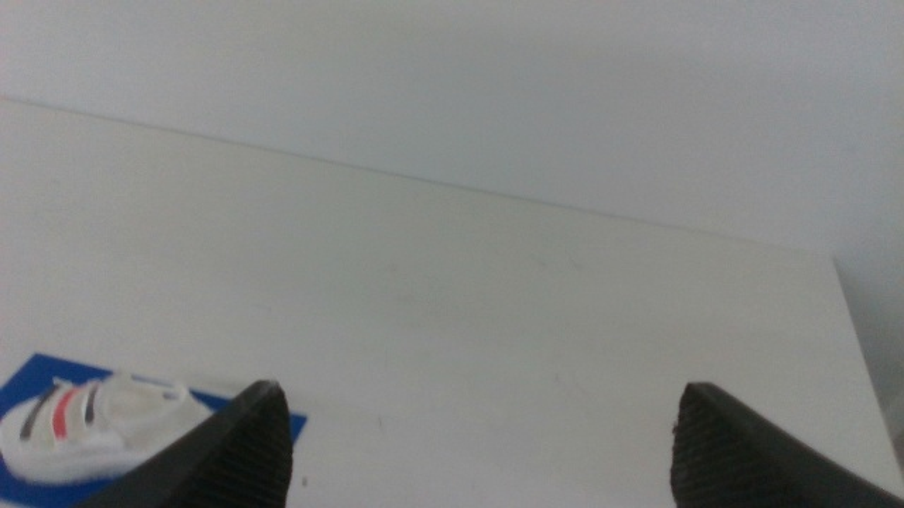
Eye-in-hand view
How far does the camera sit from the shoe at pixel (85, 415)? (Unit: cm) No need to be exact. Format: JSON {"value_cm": 36}
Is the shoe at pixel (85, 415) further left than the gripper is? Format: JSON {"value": true}
